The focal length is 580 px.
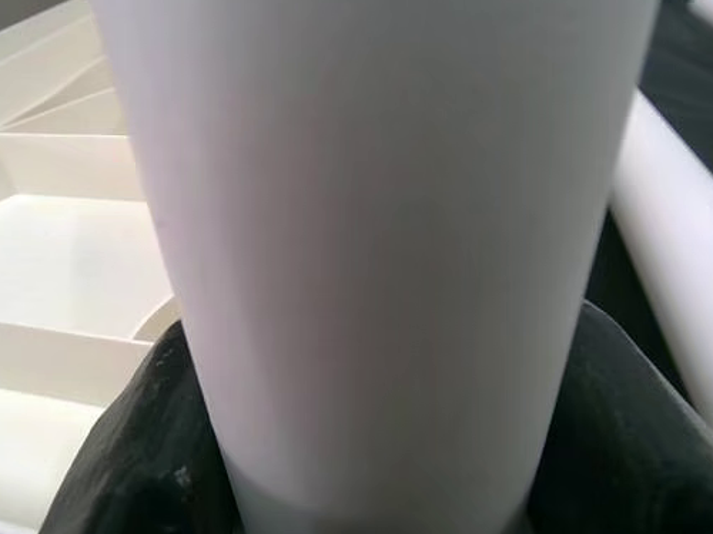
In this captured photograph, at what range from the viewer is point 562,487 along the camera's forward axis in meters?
0.06

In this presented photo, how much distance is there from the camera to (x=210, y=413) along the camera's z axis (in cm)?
6.2

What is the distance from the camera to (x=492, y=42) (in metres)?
0.05

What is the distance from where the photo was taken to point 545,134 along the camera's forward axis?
51 mm

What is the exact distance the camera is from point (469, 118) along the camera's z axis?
0.05 meters

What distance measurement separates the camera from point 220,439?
6.1 centimetres

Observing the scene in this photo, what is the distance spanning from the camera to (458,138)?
0.161 ft

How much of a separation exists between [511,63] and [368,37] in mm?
12

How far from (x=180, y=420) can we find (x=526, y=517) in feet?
0.13

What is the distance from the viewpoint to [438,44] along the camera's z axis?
4.5 centimetres

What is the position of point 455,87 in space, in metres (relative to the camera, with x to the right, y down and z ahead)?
(0.008, -0.015, 0.047)

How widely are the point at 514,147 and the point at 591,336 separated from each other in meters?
0.03

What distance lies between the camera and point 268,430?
2.21 inches

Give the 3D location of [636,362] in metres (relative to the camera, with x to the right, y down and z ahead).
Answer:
(0.030, 0.010, 0.065)

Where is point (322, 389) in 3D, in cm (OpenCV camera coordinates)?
(-0.3, 1.1, 5.2)
